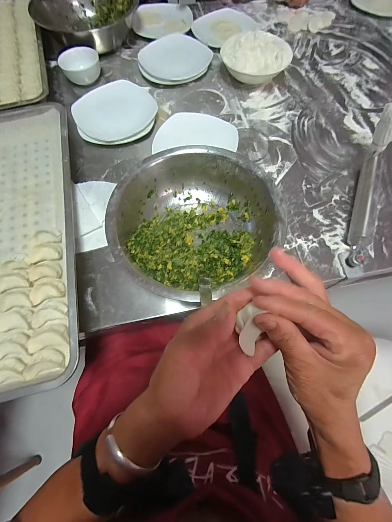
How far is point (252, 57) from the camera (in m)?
0.58
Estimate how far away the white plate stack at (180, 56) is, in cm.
63.0
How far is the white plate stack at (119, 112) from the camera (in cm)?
55.7
